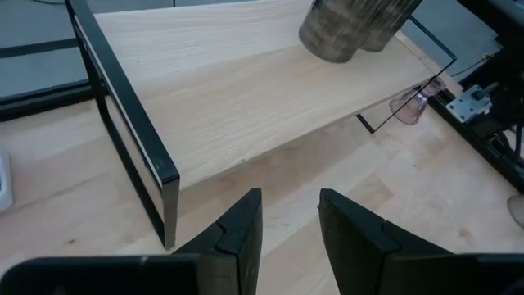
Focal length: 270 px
Prompt: In gripper-forward terms, how far away is the squat silvery metal cylinder holder near (395,16) from the tips?
Response: Approximately 235 mm.

Prompt: What up/down adjustment of the end effector, in its own frame, centers it on the squat silvery metal cylinder holder near (395,16)?
Response: Up 96 mm.

Prompt: How should I move, left or right, to get my gripper in line with the squat silvery metal cylinder holder near (395,16)?
Response: Right.

